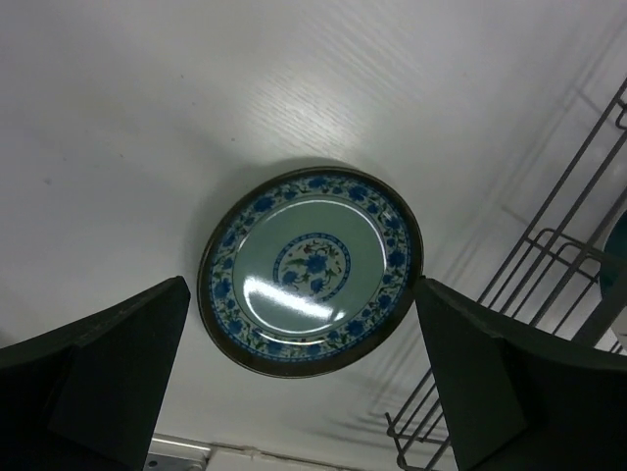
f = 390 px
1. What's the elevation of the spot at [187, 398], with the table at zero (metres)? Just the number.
0.000
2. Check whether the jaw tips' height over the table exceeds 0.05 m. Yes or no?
Yes
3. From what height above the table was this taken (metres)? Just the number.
0.220
